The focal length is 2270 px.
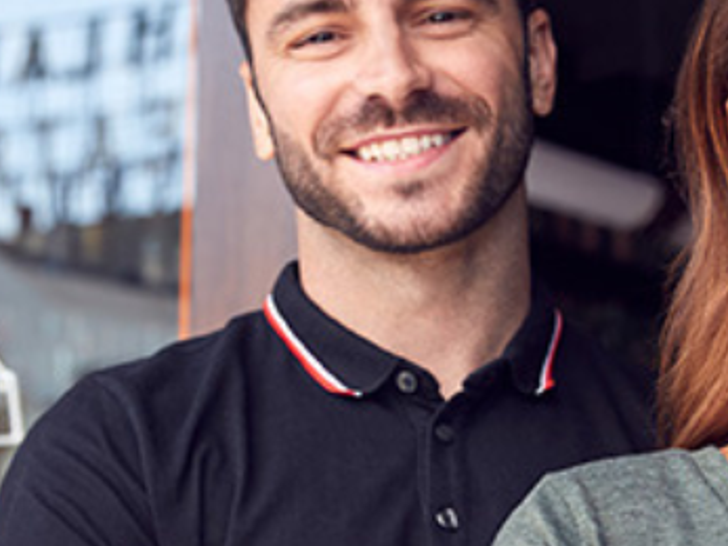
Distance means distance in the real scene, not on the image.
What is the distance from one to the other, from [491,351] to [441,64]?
0.27 m

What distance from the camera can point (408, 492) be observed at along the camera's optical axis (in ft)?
6.57

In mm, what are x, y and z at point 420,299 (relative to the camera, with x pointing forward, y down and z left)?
(2094, 24, -52)

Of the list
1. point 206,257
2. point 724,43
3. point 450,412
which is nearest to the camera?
point 724,43

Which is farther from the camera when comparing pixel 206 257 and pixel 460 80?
pixel 206 257

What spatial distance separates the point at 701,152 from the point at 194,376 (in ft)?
1.94

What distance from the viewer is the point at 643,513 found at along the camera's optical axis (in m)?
1.54

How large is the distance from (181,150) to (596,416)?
0.87 m

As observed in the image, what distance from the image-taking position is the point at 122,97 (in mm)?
2849

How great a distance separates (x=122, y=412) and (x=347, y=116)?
33 centimetres

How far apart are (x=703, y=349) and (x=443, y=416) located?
0.36m

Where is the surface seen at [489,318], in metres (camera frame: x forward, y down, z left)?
(2.11, 0.04, -0.12)

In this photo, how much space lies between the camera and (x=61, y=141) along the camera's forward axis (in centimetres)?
292

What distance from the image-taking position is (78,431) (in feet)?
6.52

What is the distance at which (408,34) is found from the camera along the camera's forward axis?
6.87ft

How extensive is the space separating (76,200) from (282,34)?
2.72 ft

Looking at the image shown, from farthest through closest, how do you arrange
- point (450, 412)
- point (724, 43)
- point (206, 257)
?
point (206, 257) > point (450, 412) > point (724, 43)

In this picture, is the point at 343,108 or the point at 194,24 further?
the point at 194,24

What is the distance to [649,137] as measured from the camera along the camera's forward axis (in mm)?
5818

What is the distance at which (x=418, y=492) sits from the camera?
2001 mm

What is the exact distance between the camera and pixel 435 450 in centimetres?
202

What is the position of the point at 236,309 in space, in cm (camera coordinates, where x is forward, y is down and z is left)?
(269, 4, 15)
